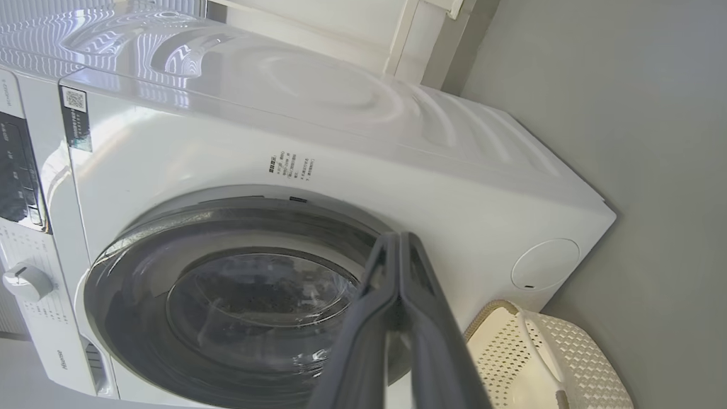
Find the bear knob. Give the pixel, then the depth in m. The camera can't see the bear knob from here.
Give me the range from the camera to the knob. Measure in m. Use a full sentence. Relative to the camera, the knob sits at a depth of 0.441m.
